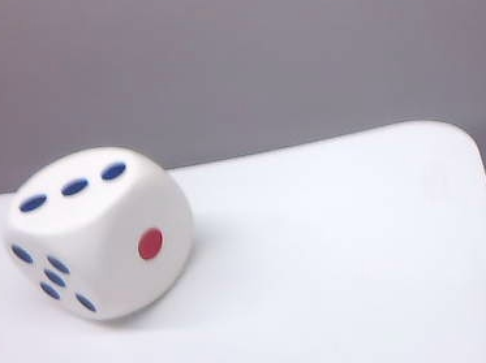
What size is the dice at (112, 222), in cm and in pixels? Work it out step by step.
Actual size ≈ 10.5 cm
Edges: (32, 284), (171, 178)
Apparent size = √((171 − 32)² + (284 − 178)²) = 175 px
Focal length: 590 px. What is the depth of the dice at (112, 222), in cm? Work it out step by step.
Distance = focal length × actual size / apparent size = 590 × 10.5 / 175 = 35.4 cm
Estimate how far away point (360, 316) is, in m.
0.348
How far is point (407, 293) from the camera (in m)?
0.355
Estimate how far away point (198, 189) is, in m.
0.471
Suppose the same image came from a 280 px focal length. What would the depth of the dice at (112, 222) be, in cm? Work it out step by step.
Distance = focal length × actual size / apparent size = 280 × 10.5 / 175 = 16.8 cm
